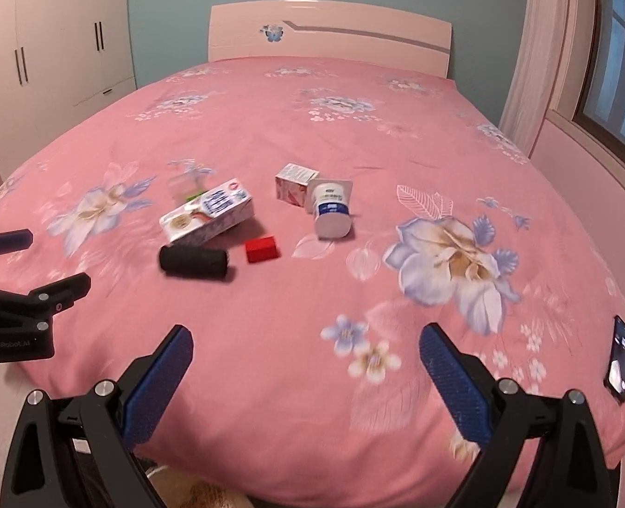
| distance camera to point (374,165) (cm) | 53.7 |
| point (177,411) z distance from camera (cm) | 21.6 |
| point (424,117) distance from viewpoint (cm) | 83.4 |
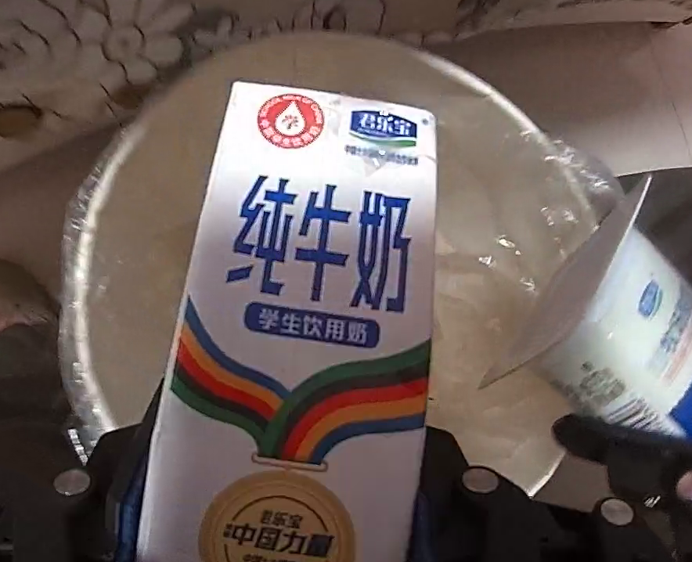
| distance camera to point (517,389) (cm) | 26.4 |
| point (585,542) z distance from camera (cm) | 6.8 |
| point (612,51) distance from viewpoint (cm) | 55.6 |
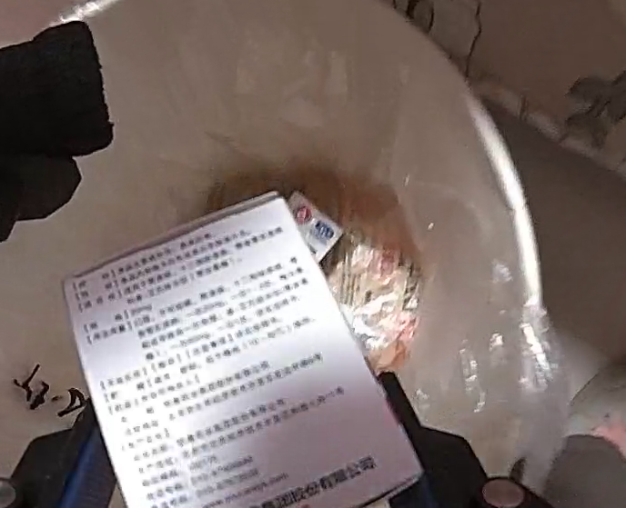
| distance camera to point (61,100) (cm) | 10.8 |
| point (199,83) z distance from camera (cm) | 26.5 |
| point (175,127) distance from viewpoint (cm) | 30.2 |
